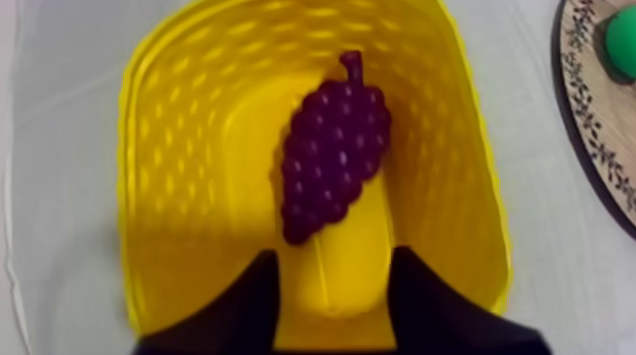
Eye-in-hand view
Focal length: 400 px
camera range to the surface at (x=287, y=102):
31 cm
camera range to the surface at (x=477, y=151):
18 cm
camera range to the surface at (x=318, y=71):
31 cm
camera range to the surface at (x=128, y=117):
20 cm
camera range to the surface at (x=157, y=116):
24 cm
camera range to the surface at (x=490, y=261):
18 cm
